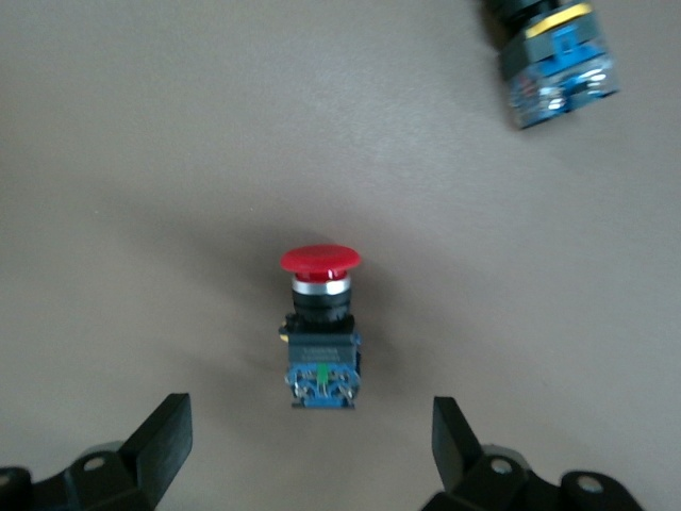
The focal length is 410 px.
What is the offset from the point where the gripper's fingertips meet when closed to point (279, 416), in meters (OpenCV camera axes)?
(-0.026, 0.032, 0.073)

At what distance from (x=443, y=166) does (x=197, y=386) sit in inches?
7.19

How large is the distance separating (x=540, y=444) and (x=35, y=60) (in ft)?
1.12

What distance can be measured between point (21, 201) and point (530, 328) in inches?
11.21

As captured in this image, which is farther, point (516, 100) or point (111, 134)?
point (111, 134)

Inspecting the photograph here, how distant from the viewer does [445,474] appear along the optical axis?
12.9 centimetres

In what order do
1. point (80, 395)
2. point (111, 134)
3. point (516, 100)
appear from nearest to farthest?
1. point (516, 100)
2. point (111, 134)
3. point (80, 395)

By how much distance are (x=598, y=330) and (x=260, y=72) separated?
0.22 m

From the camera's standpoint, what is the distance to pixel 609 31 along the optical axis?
0.20 metres

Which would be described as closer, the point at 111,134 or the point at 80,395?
the point at 111,134

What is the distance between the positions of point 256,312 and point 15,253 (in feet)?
0.46

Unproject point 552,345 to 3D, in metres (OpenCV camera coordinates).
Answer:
(0.114, 0.048, 0.223)

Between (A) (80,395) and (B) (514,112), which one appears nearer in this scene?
(B) (514,112)

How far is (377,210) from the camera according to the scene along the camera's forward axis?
0.21 metres

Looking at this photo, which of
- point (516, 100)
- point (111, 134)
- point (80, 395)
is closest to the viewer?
point (516, 100)

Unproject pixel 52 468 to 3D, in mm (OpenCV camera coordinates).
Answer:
(-176, 128, 248)

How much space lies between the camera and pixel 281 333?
7.96 inches

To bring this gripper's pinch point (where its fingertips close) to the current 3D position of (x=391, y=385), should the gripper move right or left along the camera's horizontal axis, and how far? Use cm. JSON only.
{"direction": "right", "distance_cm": 3.8}

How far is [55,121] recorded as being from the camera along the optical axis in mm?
215

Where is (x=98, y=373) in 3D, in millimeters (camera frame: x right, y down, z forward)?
(-142, 67, 237)

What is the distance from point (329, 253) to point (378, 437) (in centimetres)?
11.3

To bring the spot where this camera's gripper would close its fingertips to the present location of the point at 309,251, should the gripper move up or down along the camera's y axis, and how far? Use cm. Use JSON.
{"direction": "up", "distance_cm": 6.2}

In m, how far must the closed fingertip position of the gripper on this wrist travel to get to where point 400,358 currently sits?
0.08

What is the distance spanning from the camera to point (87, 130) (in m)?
0.21

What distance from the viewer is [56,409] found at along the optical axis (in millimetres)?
241

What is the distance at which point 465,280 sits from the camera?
0.22 m

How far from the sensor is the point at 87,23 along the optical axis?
0.21 metres
